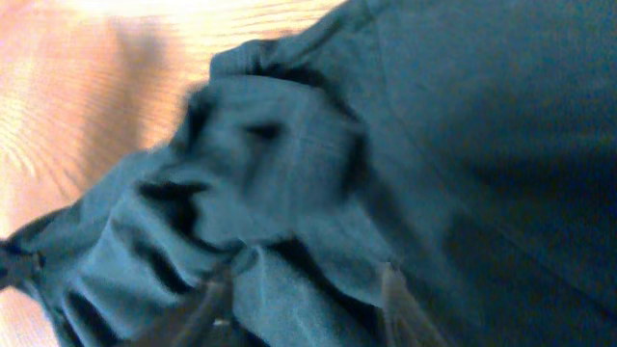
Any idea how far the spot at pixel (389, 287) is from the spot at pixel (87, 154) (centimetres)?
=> ~31.1 cm
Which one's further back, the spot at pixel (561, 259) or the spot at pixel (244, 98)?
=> the spot at pixel (244, 98)
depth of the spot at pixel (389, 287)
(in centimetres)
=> ~7.9 cm
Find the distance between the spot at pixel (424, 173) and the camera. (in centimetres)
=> ~12.2 cm
